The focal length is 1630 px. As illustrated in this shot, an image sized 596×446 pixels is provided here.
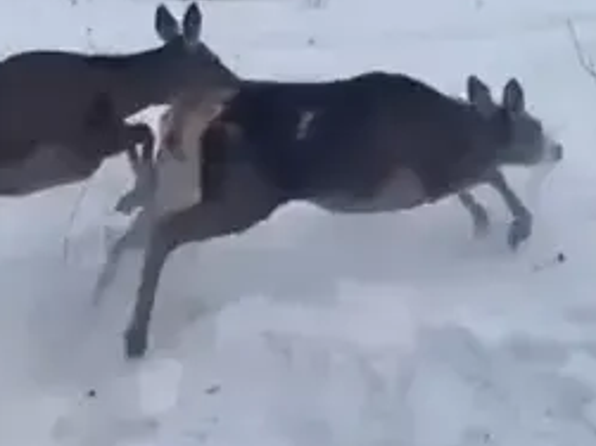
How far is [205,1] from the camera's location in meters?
12.5

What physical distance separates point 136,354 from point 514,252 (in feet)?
4.70

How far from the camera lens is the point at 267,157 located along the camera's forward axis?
17.9ft

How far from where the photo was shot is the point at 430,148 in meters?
5.70

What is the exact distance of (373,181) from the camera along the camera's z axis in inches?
221

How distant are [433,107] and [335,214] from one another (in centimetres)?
59

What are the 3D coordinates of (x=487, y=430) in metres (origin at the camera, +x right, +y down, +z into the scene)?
(0.55, 0.60, 4.76)

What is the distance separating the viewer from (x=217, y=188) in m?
5.44

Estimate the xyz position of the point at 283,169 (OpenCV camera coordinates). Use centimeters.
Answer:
(-5, -18, 548)

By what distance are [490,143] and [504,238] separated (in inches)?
14.3

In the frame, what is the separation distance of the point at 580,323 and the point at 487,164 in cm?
90

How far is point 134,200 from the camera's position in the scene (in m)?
5.88

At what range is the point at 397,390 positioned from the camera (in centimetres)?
495

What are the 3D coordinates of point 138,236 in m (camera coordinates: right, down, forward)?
(-0.56, 0.05, 5.70)

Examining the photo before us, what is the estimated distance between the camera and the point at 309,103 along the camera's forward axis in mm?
5609

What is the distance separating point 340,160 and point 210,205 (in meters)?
0.48

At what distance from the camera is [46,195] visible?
6412mm
